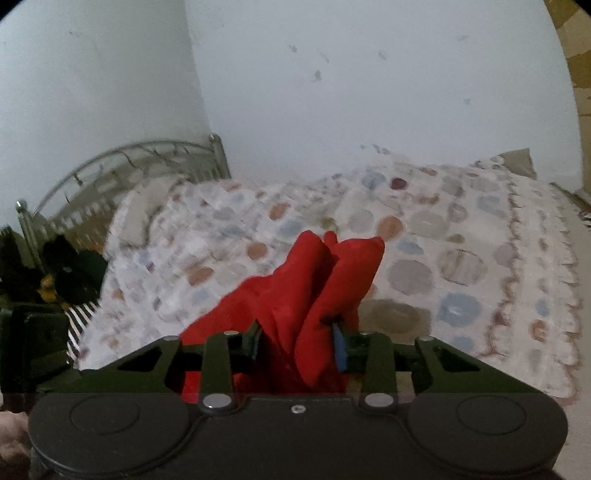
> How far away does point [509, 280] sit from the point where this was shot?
I'd estimate 12.8 inches.
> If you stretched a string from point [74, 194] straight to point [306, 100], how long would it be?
Just about 57.7 inches.
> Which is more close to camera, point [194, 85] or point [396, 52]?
Point [396, 52] is closest.
